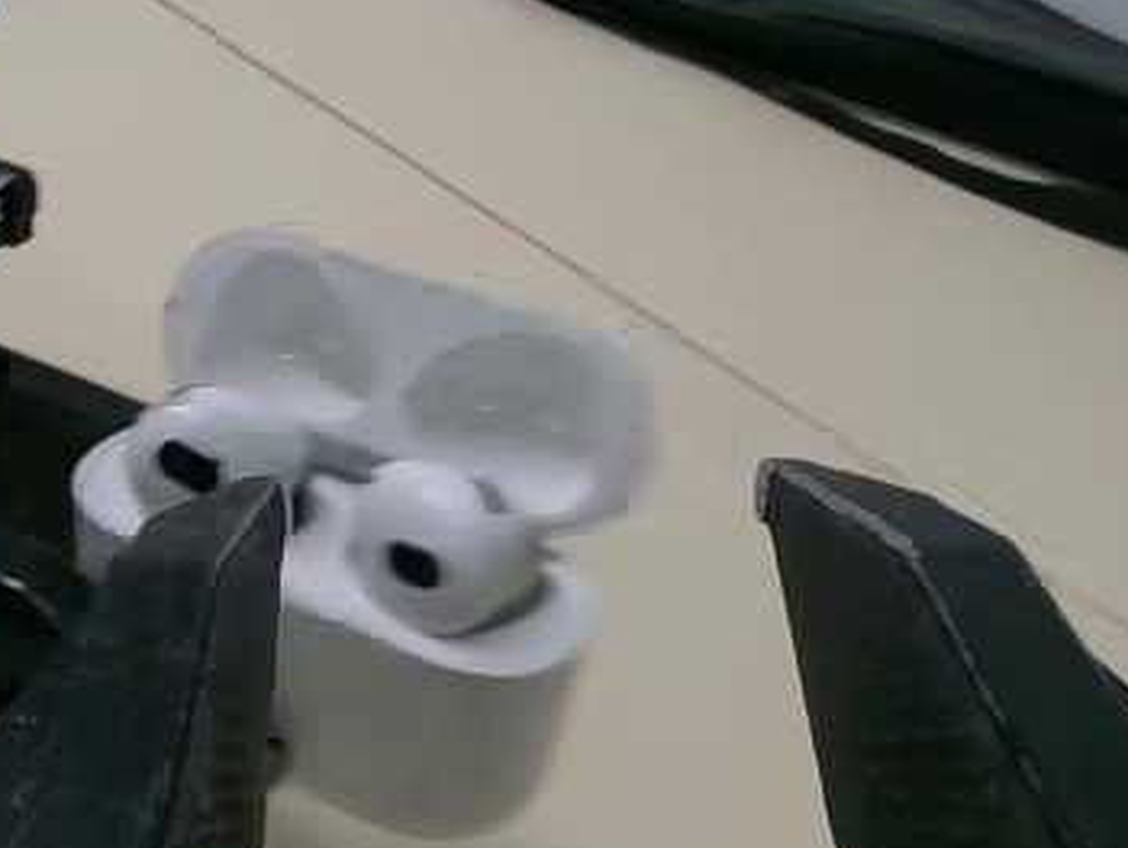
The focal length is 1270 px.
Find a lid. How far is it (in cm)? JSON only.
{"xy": [404, 365], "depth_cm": 11.0}
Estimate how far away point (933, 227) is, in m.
0.45
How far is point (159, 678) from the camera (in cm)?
7.1
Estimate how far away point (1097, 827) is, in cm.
6.0
